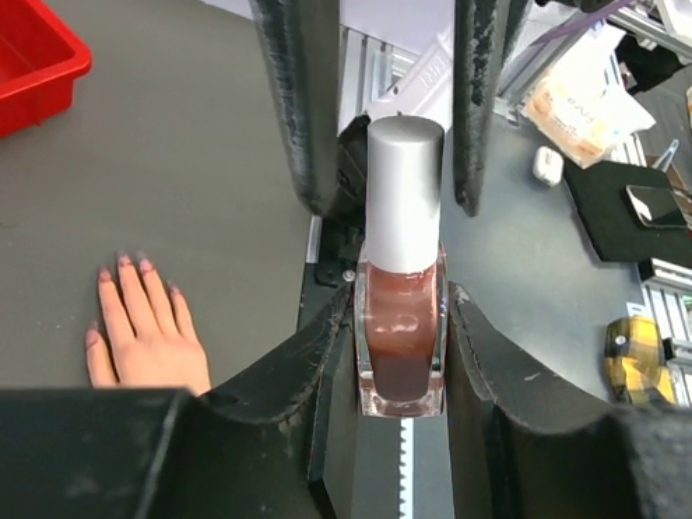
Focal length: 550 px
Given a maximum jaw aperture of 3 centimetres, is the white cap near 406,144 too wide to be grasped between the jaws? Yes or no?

no

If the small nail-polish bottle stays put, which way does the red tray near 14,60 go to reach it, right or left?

right

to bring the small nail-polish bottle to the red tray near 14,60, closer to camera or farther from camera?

farther

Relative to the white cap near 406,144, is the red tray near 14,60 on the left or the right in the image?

left

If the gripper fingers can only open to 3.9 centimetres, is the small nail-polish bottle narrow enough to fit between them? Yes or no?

yes

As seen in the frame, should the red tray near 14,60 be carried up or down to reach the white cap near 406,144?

down

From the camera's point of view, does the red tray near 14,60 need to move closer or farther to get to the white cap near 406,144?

closer

